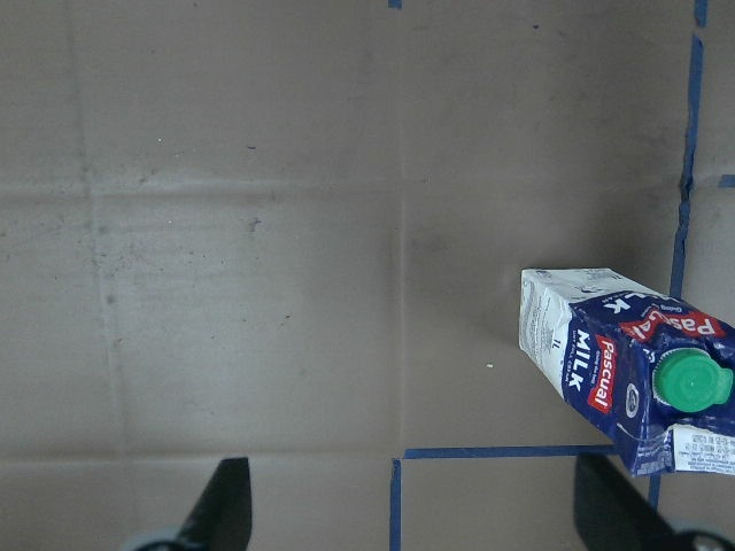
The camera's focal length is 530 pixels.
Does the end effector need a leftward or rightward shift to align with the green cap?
Right.
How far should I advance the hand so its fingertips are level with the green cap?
4 inches.
